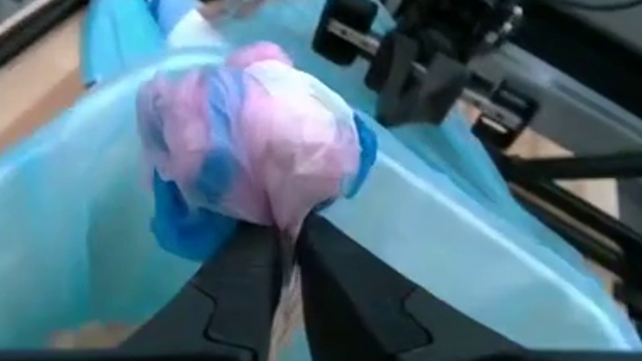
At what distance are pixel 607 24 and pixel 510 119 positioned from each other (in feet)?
2.057

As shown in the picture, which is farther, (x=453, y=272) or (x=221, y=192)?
(x=453, y=272)

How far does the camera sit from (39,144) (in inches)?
6.40

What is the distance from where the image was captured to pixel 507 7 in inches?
16.55

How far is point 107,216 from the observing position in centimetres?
20.1

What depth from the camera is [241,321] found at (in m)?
0.065

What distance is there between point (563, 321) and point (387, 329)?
0.194m

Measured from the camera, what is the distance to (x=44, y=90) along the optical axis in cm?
51.4

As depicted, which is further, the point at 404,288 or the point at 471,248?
the point at 471,248

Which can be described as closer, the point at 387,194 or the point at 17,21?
the point at 387,194

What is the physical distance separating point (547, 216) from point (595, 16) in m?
0.431

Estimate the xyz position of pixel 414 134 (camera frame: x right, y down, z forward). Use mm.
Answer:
(82, -42, 512)

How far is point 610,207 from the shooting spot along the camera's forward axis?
770mm

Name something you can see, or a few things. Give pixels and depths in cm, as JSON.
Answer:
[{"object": "pink-and-blue wad", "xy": [253, 153], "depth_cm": 10.3}]

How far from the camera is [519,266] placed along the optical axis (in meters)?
0.237

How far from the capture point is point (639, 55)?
0.951m

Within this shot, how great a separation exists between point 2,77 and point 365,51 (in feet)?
1.159

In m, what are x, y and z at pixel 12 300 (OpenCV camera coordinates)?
(-0.102, 0.040, 0.171)
